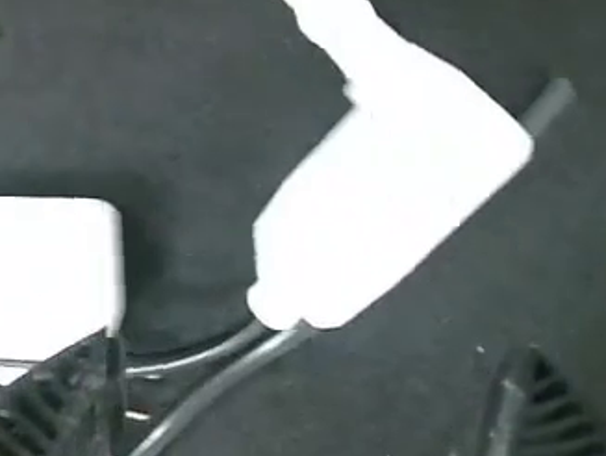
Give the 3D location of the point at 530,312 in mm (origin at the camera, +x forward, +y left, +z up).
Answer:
(193, -49, -18)

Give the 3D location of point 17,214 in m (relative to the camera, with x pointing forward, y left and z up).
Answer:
(0.164, 0.057, 0.003)

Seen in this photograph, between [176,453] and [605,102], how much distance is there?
0.405ft

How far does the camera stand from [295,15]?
0.517 ft

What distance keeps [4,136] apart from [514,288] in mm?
112

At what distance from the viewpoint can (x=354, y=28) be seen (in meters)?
0.158

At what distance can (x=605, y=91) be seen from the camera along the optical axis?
17.0cm

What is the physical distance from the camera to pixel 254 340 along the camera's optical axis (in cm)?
19.2

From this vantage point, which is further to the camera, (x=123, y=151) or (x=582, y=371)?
(x=582, y=371)

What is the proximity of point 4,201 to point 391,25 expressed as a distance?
0.083 meters

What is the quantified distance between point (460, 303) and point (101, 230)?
0.263ft

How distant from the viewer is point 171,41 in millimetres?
158

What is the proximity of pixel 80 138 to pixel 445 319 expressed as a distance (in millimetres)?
89

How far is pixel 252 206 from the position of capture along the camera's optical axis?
0.176 meters

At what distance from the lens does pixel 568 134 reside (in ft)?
0.570

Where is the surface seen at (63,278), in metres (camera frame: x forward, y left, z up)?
(0.164, 0.048, -0.010)

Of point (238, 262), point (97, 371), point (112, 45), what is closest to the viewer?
point (97, 371)

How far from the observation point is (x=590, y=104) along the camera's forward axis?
17.1 cm

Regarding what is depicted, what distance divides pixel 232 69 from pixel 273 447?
9.6 centimetres

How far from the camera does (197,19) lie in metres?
0.156

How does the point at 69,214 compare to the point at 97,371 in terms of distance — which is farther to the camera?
the point at 69,214

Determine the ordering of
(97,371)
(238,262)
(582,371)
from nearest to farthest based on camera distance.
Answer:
1. (97,371)
2. (238,262)
3. (582,371)

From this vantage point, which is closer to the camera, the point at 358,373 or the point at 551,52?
the point at 551,52
